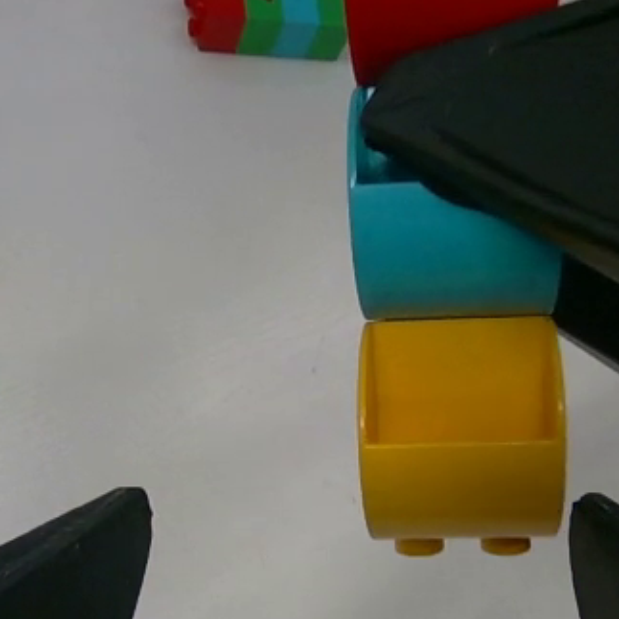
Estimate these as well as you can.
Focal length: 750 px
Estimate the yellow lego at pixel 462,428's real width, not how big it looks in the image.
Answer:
3.3 cm
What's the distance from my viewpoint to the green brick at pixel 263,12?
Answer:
36.4 cm
